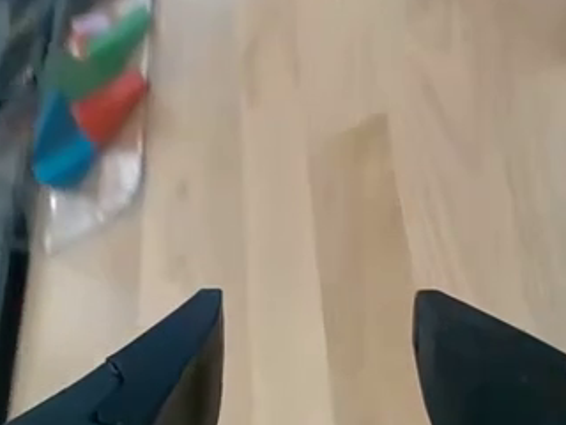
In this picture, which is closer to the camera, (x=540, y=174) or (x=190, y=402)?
(x=190, y=402)

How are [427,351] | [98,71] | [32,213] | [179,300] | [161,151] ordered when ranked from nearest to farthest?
1. [427,351]
2. [179,300]
3. [161,151]
4. [98,71]
5. [32,213]

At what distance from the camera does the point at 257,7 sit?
1.269ft

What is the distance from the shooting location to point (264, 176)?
32.6 centimetres

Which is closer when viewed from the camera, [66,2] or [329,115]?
[329,115]

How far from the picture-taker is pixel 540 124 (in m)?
0.229

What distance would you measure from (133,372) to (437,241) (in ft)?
0.620

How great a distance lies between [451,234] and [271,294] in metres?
0.099

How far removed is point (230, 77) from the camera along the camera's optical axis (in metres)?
0.381

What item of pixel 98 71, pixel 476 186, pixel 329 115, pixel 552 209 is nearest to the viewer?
pixel 552 209

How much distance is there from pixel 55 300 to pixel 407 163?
307 millimetres

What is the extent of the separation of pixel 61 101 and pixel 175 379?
0.426 meters

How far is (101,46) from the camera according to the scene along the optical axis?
458 millimetres

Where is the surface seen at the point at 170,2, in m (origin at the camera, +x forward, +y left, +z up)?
(0.474, 0.093, 0.173)

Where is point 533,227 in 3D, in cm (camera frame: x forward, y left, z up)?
(21.7, -9.3, -0.6)

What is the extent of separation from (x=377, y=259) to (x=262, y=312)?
7.0 centimetres

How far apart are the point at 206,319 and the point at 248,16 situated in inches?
13.19

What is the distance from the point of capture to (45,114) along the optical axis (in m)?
0.455

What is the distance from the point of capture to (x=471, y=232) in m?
0.232

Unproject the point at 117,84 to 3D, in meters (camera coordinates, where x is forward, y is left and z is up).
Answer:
(0.449, 0.130, 0.100)

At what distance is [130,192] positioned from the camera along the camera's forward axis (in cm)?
41.2

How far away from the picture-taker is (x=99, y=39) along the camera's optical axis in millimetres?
464

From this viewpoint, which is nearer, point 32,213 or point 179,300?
point 179,300
